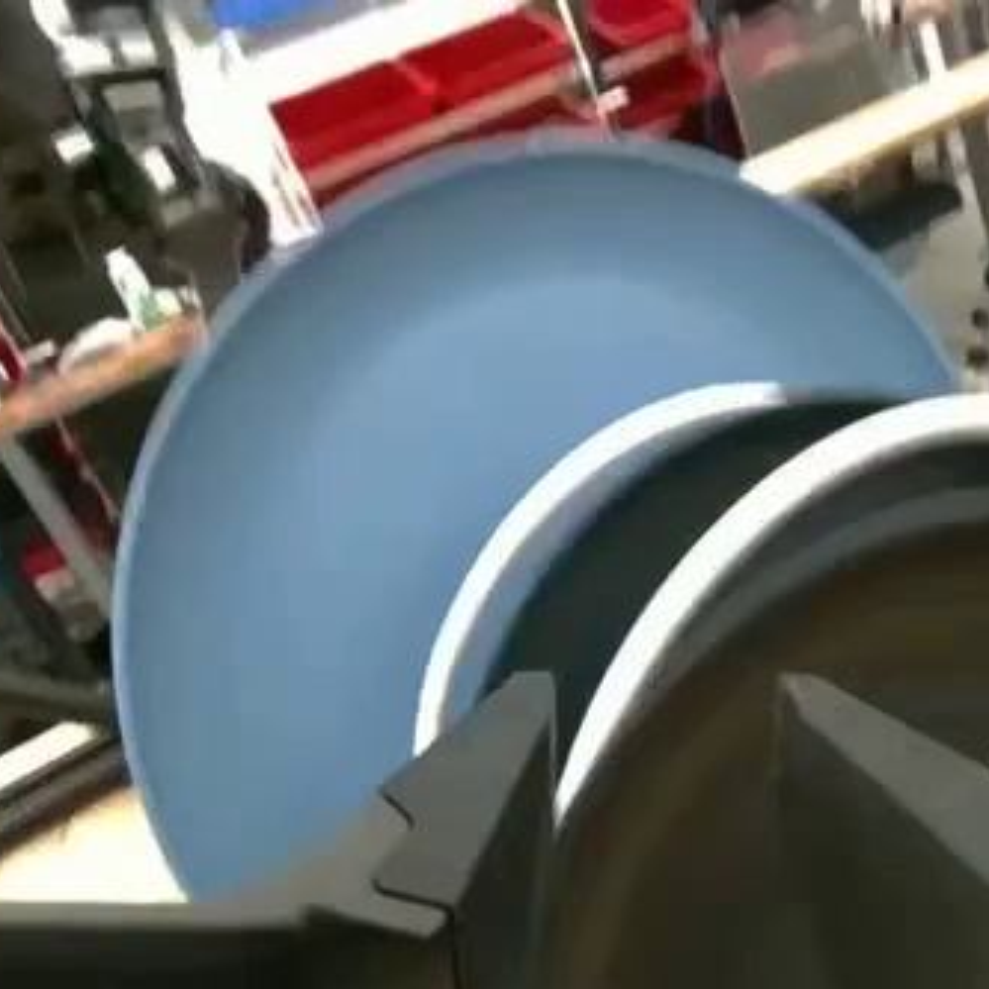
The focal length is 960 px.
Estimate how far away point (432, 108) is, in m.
3.31
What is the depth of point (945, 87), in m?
2.52
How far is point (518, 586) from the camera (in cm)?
20.5
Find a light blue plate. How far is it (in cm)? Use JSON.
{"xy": [393, 509], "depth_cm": 24.7}
